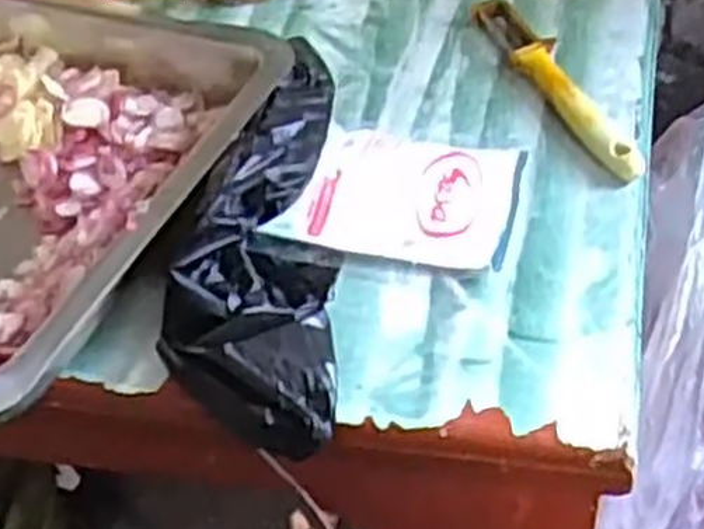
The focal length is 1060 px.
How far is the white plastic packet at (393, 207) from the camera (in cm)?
53.3
